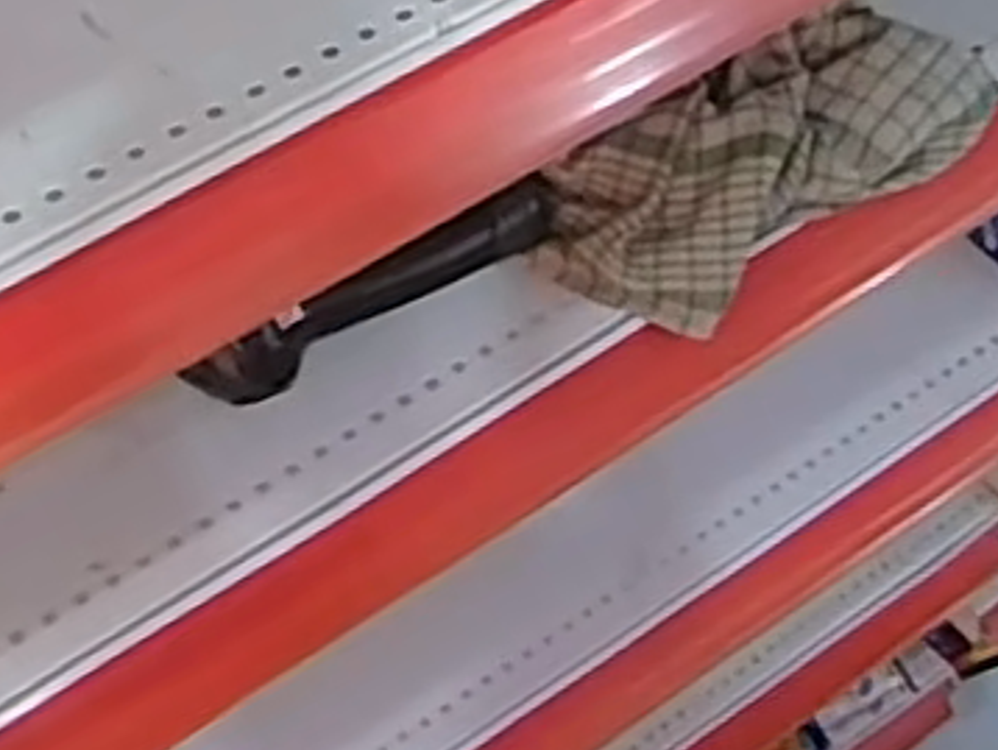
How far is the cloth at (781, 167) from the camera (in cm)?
64.0
